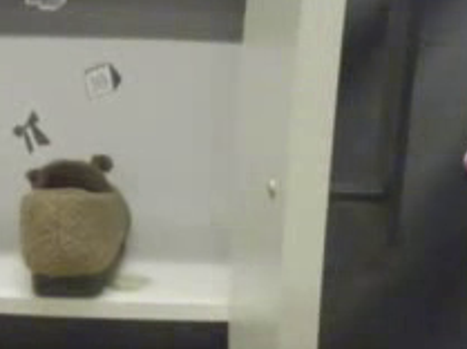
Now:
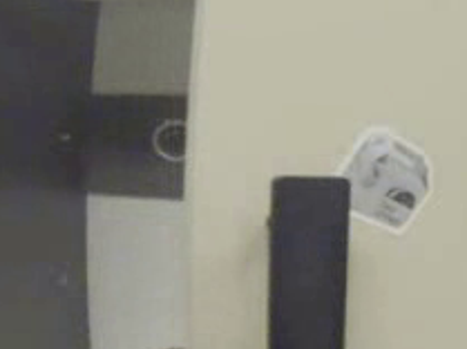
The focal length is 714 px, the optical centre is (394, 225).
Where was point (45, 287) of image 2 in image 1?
out of view
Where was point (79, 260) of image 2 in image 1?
out of view
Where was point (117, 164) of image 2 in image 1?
out of view
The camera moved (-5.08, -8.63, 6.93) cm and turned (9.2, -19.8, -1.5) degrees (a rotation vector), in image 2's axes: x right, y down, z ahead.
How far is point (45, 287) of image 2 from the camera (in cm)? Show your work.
In image 1: out of view, so can't triangulate
Depth by eye: about 63.6 cm
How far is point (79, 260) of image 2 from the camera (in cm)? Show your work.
In image 1: out of view, so can't triangulate
Depth by eye: about 70.5 cm
